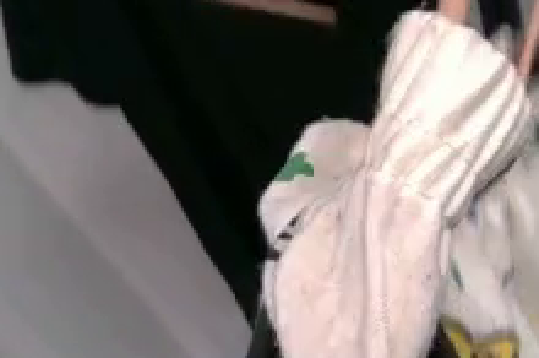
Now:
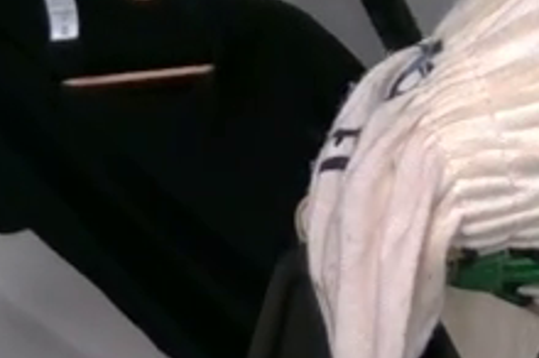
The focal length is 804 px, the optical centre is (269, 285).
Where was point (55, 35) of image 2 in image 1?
out of view
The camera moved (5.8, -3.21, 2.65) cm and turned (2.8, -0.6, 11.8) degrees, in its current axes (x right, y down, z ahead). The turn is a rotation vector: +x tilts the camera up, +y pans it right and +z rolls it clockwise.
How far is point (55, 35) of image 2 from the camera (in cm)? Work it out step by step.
In image 1: out of view, so can't triangulate
Depth: about 50.9 cm
